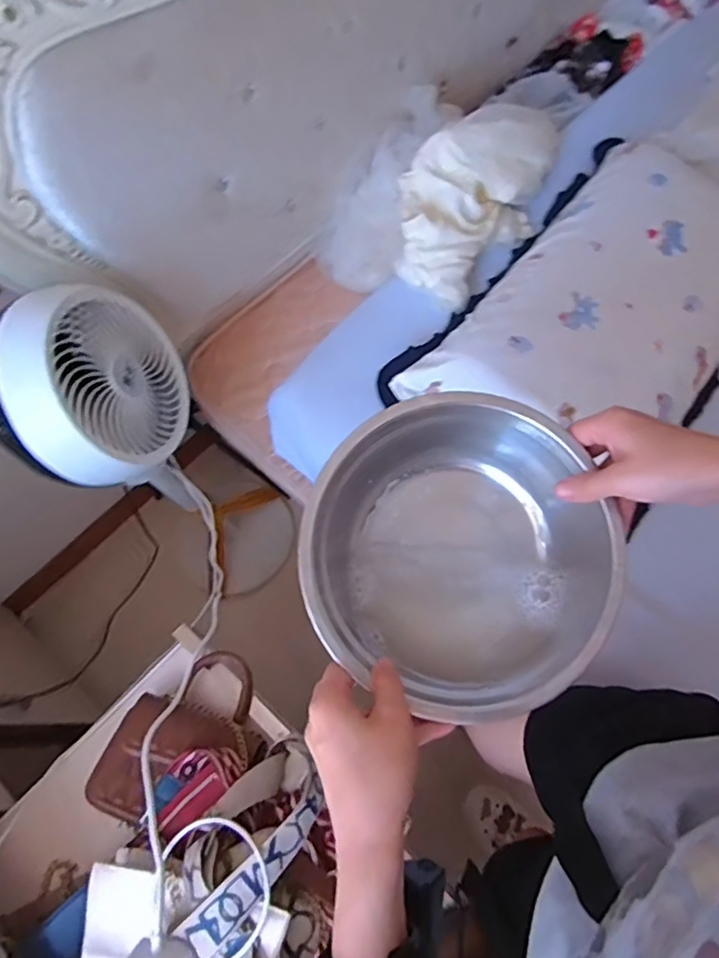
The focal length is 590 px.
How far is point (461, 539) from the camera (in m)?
0.398
